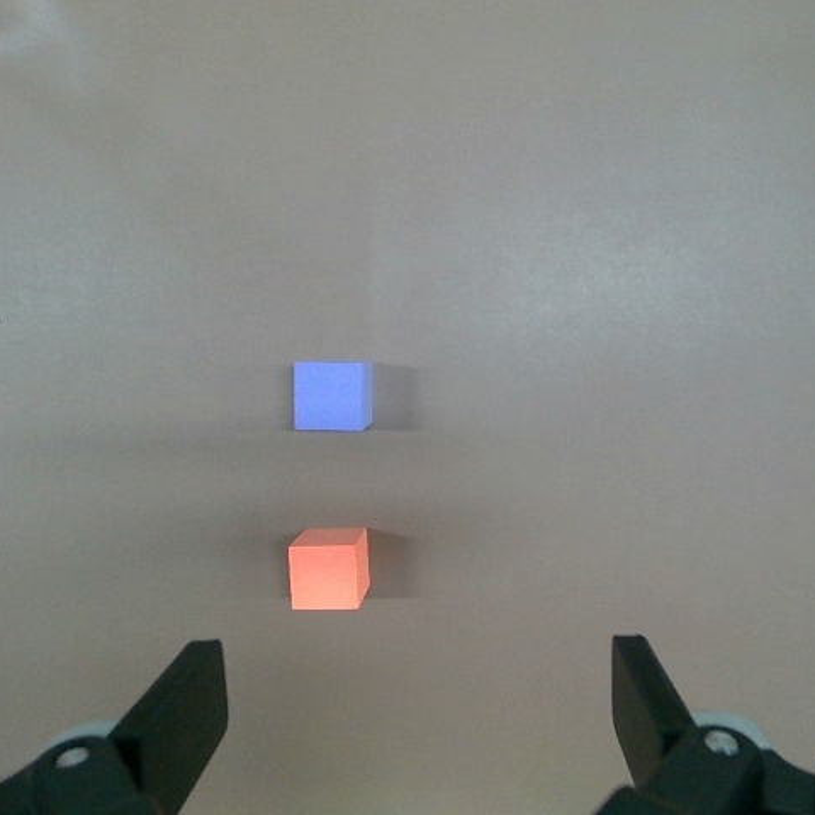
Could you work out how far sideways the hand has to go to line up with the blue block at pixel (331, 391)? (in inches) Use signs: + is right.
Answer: -4
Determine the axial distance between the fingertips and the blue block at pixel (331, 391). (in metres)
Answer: 0.42
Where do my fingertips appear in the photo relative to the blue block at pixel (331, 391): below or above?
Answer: below
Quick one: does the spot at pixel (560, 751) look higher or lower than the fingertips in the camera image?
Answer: lower
